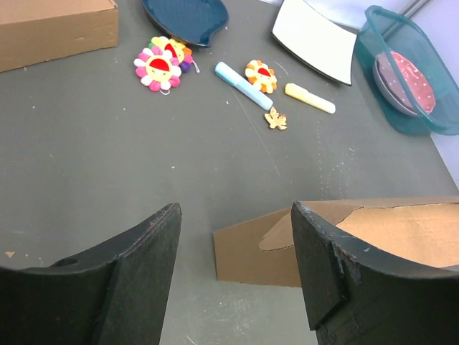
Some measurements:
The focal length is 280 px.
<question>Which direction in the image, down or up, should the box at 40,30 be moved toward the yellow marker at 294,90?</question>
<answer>Down</answer>
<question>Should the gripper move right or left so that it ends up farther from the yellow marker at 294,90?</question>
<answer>Left</answer>
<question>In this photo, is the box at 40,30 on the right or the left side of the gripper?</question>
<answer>Left</answer>
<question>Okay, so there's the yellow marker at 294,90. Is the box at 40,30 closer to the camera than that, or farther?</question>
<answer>Closer</answer>
